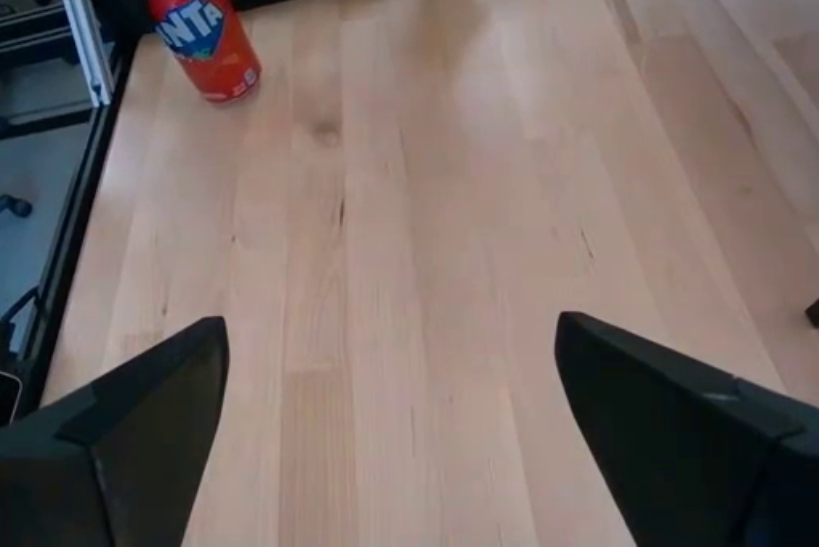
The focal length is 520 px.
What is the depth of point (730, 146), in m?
0.353
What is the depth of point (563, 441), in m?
0.287
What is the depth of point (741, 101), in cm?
36.8
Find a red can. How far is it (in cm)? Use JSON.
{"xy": [199, 24], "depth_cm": 41.7}
